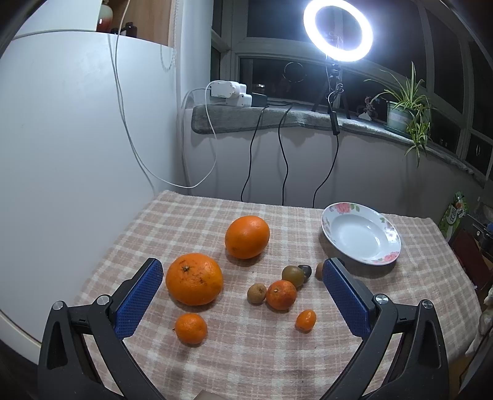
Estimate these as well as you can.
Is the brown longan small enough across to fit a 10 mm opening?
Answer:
no
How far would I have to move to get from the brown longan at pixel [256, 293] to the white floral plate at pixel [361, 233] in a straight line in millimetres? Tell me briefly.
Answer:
255 mm
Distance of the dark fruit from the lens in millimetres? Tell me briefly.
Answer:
Its depth is about 251 mm.
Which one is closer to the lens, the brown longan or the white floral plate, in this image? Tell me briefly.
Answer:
The nearer one is the brown longan.
